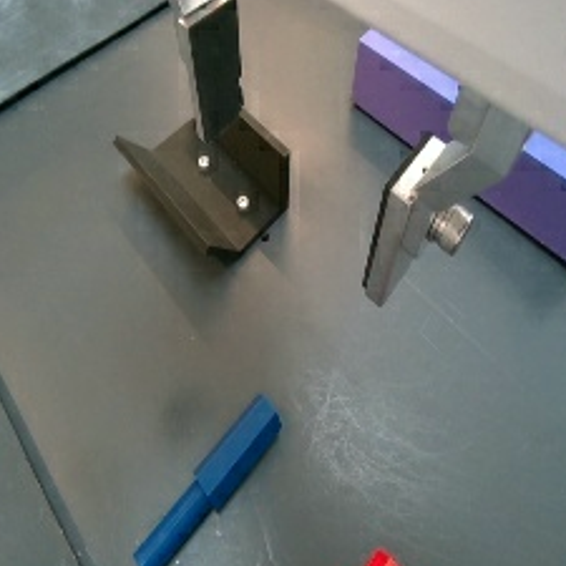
Checking: how far is the point at (x=147, y=524) from my camera right now? Round it.
approx. 24 centimetres
Estimate depth: the point at (x=499, y=469). Round it.
approx. 25 centimetres
Checking: how far is the point at (x=288, y=260) from my camera right now? Round it.
approx. 32 centimetres
Along the viewing direction, how far away is the point at (x=554, y=250)? Round it.
approx. 32 centimetres
